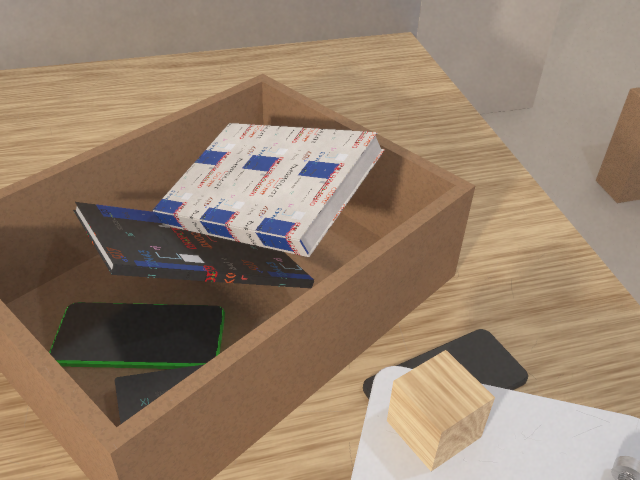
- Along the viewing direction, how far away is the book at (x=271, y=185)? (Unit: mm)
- 592 millimeters
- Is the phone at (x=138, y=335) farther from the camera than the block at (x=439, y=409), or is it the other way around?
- The phone
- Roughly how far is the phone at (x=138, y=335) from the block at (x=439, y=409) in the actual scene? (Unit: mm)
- 335 millimeters
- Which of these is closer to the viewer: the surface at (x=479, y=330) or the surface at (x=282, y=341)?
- The surface at (x=282, y=341)
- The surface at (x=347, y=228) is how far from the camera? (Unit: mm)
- 765 millimeters
